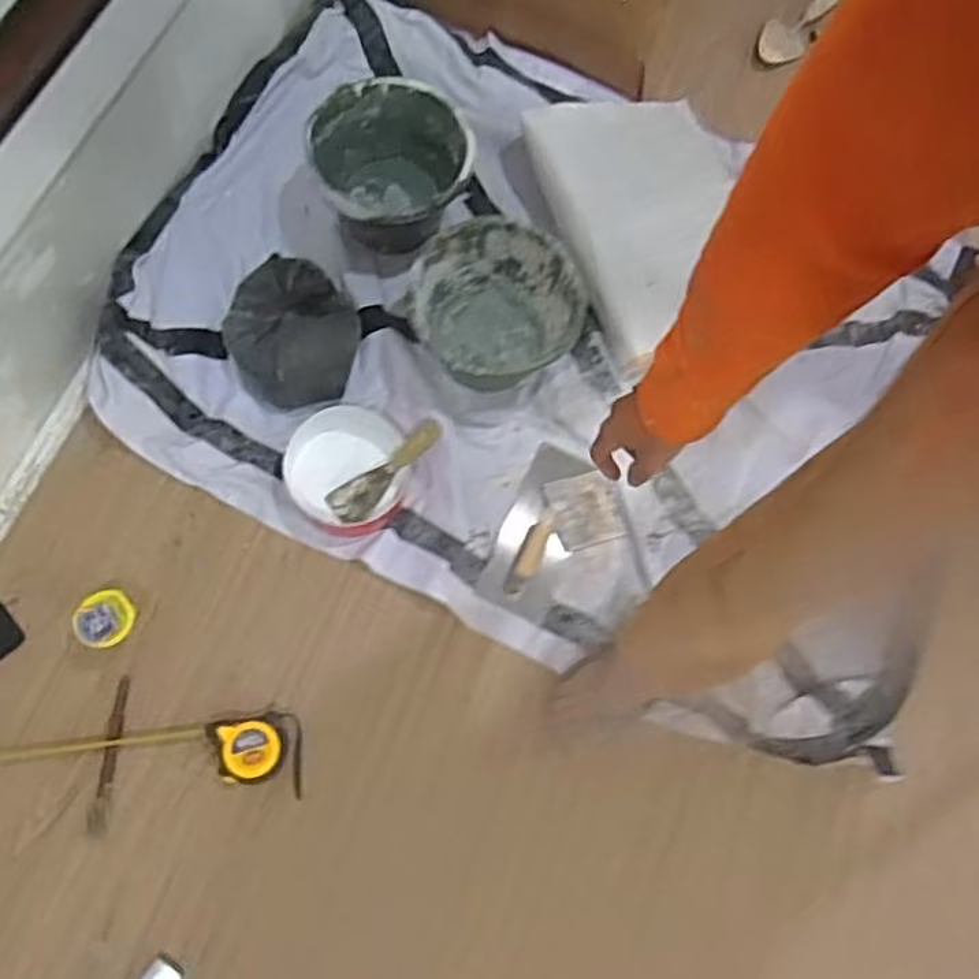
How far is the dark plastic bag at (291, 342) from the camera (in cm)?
124.1
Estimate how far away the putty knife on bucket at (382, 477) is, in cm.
122.4
